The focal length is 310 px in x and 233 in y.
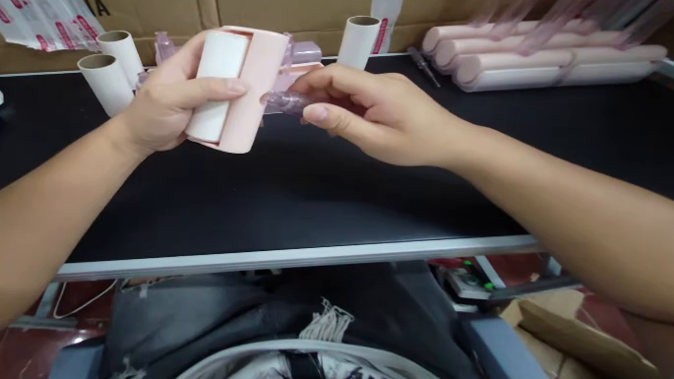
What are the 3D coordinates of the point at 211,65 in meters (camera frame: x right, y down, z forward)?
(-0.082, -0.110, 0.184)

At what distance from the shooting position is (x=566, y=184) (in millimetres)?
269

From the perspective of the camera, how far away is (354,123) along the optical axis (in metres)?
0.218

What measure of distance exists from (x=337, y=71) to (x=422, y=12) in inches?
14.45

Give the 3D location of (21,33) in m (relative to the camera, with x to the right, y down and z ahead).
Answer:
(-0.431, -0.275, 0.283)

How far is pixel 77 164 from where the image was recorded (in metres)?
0.183

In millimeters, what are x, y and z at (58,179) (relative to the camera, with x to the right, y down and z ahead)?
(-192, -3, 180)

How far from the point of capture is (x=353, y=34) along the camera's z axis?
39.0 cm

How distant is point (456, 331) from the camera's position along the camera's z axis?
0.533 meters

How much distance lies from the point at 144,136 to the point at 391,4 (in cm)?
44.2

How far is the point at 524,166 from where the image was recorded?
0.259 m

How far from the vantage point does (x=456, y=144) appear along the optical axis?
0.782ft

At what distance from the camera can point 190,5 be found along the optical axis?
12.80 inches

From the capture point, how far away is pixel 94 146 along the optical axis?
7.27 inches
